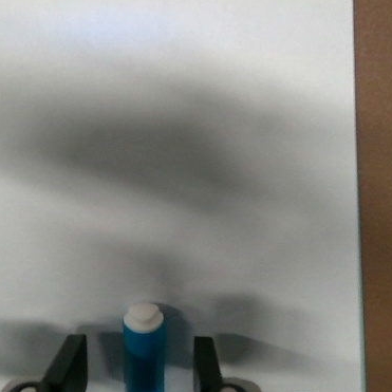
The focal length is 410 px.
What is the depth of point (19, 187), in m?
0.149
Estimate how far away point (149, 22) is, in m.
0.132
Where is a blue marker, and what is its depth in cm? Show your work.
Pixel: (143, 380)
Opposite edges: (125, 383), (164, 383)
Span in the image = 164 − 125 = 39 px
True span ≈ 1.5 cm
Depth = focal length × true span / span in the image = 410 × 1.5 / 39 = 15.8 cm
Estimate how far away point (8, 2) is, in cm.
13.2
